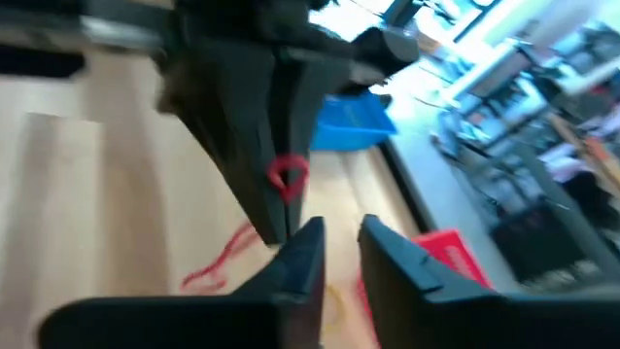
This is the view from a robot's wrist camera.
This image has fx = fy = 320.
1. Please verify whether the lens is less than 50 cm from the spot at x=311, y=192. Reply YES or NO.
YES
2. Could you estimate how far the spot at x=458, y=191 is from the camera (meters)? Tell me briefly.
Measured from the camera, the spot at x=458, y=191 is 2.684 m away.
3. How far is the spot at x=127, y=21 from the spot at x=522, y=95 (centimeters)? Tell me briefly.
The straight-line distance between the spot at x=127, y=21 and the spot at x=522, y=95 is 381.1 cm.
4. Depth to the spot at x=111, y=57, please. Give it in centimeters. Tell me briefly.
The estimated depth of the spot at x=111, y=57 from the camera is 30.0 cm.
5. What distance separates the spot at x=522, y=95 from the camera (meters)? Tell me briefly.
In camera coordinates, the spot at x=522, y=95 has a depth of 3.121 m.
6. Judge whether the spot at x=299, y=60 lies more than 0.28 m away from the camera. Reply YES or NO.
NO
